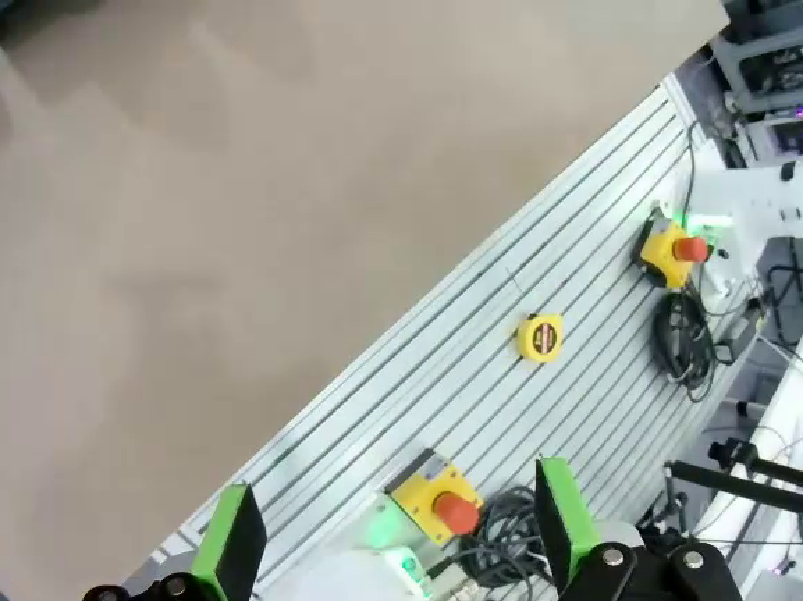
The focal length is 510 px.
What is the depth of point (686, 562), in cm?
8.9
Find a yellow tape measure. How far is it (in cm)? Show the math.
Location: (540, 338)
Opposite edges: (539, 313), (539, 362)
Size in pixels = 362 - 313 = 49 px
True size ~ 6.0 cm
Distance from the camera = focal length * true size / size in pixels = 510 * 6.0 / 49 = 62.4 cm
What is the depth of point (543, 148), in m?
0.448
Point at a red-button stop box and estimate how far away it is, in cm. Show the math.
Location: (437, 504)
Opposite edges: (415, 520), (462, 477)
Size in pixels = sqrt((462 - 415)**2 + (520 - 477)**2) = 64 px
True size ~ 7.2 cm
Distance from the camera = focal length * true size / size in pixels = 510 * 7.2 / 64 = 57.4 cm
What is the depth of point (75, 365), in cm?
31.2
